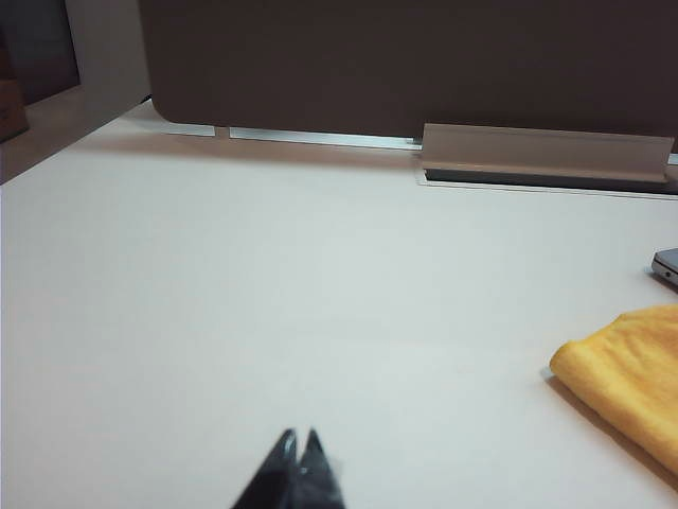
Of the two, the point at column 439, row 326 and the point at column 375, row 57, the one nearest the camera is the point at column 439, row 326.
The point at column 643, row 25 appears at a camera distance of 0.650 meters.
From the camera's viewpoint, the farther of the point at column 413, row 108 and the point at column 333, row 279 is the point at column 413, row 108.
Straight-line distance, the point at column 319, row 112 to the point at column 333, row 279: 0.406 meters.
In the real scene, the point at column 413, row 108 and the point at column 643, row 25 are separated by 0.323 meters, point to point.
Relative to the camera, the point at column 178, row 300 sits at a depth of 0.391 meters.
